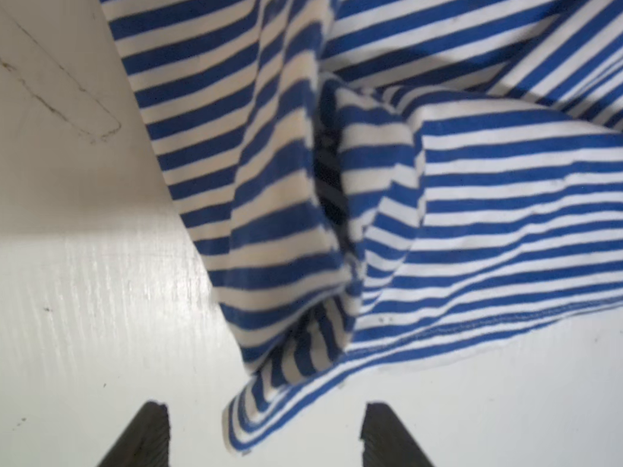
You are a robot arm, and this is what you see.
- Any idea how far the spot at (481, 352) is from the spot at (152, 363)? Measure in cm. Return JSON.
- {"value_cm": 14}
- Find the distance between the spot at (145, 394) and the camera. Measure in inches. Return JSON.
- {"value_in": 6}
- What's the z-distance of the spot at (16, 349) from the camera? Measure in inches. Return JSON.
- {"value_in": 5}
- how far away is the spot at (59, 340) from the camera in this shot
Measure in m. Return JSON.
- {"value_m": 0.14}
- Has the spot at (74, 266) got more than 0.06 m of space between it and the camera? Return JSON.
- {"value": true}
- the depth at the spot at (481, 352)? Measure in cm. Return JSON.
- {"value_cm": 20}
